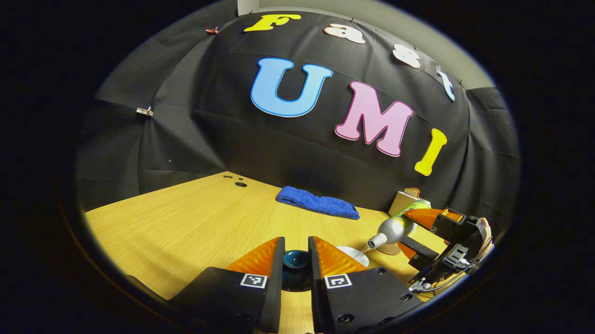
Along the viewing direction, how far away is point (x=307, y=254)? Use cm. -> It's 11.1 cm away.
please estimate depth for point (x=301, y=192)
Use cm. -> 70.8 cm, roughly.
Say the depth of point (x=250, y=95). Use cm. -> About 58.0 cm from the camera.
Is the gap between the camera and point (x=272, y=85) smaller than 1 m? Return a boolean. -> true
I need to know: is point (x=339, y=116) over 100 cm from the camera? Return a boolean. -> false
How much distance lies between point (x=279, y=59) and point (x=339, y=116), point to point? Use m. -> Close to 0.447 m.
